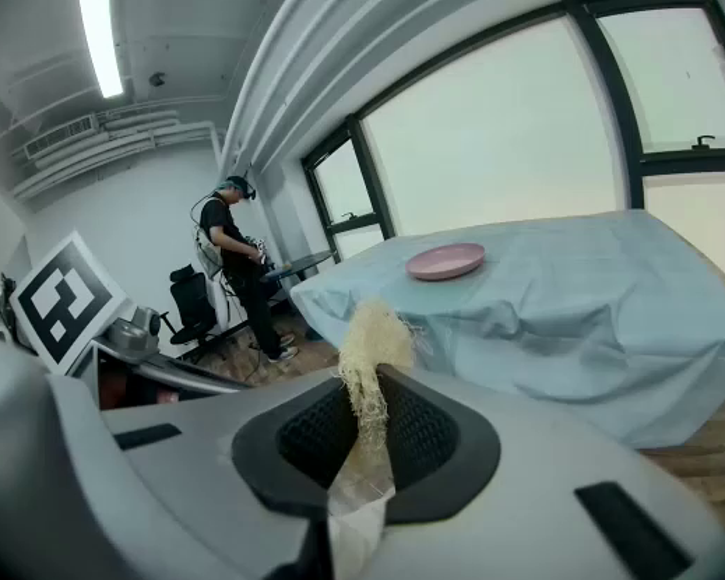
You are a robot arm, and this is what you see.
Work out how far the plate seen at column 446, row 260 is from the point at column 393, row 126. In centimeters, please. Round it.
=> About 122 centimeters
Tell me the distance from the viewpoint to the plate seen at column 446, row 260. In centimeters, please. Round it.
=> About 67 centimeters
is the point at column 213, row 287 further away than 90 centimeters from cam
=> Yes
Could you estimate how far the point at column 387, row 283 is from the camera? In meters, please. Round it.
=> About 0.66 meters
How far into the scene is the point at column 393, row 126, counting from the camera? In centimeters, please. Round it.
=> About 124 centimeters
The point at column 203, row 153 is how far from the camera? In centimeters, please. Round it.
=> About 201 centimeters
